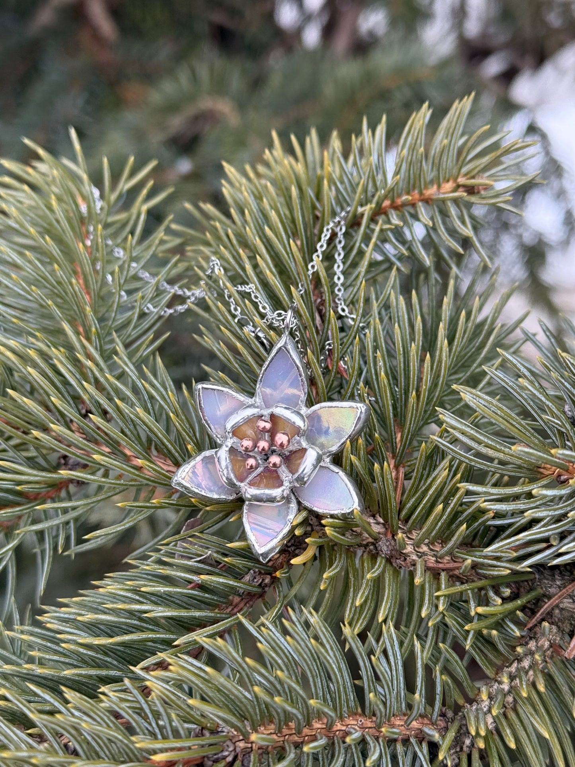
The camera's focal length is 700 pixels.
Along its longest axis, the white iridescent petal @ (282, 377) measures 1.5 cm.
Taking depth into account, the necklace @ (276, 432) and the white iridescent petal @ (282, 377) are 1.2 cm apart.
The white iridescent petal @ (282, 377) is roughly 1.0 cm across.
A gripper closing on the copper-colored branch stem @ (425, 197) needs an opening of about 0.3 cm.
